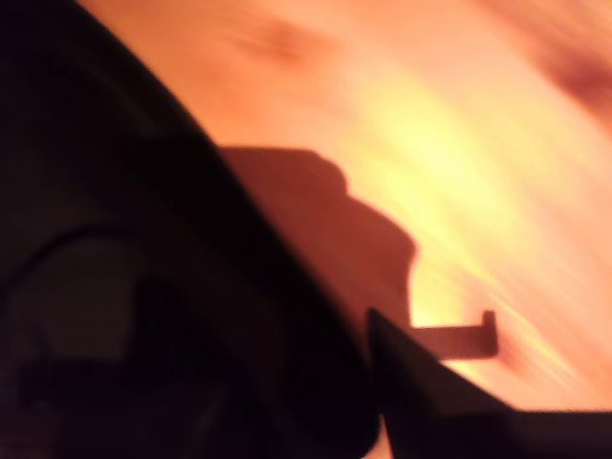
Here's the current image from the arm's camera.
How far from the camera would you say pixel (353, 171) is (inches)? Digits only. 8.0
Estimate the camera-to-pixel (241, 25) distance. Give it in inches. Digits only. 8.1
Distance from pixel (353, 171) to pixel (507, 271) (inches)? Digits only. 3.4
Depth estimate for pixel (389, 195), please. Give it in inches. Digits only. 8.0
